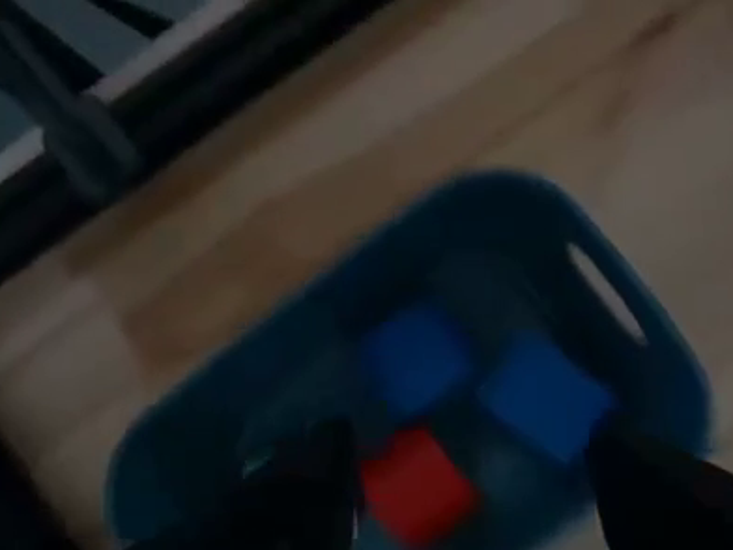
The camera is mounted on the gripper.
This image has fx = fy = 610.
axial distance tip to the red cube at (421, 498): 7 cm
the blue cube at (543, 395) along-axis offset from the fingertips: 8 cm
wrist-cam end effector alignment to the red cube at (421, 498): left by 1 cm, down by 6 cm
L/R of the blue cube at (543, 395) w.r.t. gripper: right
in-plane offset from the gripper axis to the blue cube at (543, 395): right by 3 cm, down by 3 cm
